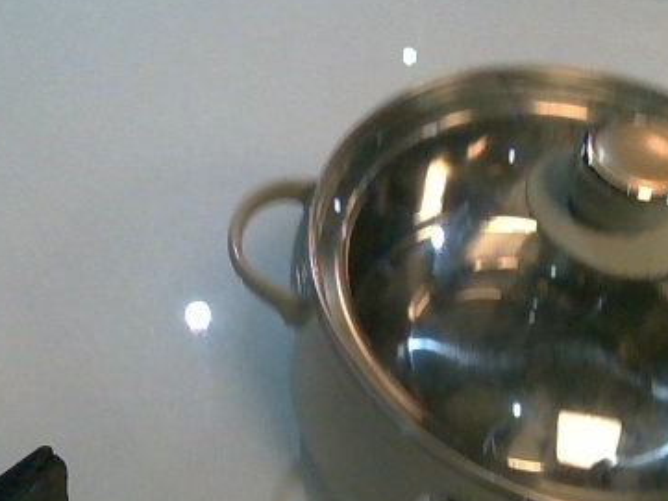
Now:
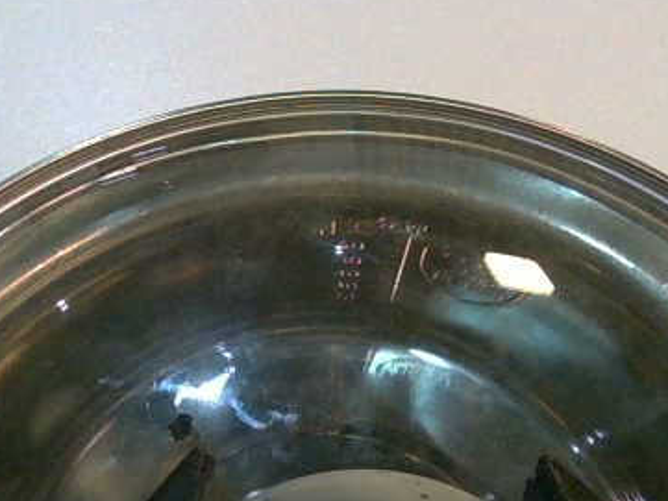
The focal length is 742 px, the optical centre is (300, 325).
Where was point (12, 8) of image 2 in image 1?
[315, 82]
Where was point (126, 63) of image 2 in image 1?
hidden
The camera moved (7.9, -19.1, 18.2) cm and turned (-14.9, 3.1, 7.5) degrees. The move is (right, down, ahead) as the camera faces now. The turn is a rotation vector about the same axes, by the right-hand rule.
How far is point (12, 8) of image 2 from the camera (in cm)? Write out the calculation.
In image 1: (315, 82)
Lens distortion: small
Corrected for the turn = (315, 82) rotated by (14.9, -3.1, -7.5) degrees = (224, -155)
Disparity in x = 224 - 12 = 212 px
Pixels from centre = 224 - 300 = -76 px
Depth = (focal length * move right - pixels from centre * move ahead) / disparity = (742 * 7.9 - (-76) * 18.2) / 212 = (5861.8 - (-1383.2)) / 212 = 7245 / 212 = 34.2 cm
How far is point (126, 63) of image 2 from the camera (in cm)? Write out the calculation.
In image 1: hidden, so can't triangulate
Depth: about 32.8 cm
